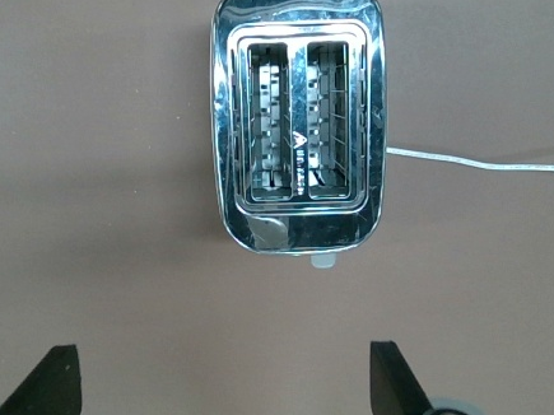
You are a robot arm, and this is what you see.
The distance separating the toaster located at (298, 133) from the fingertips is 29.9 cm.
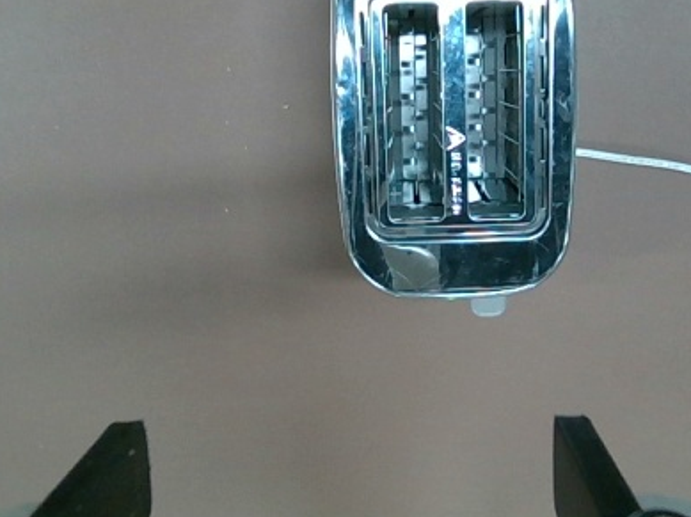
The distance separating the toaster located at (450, 116) from the fingertips is 30.0 cm.
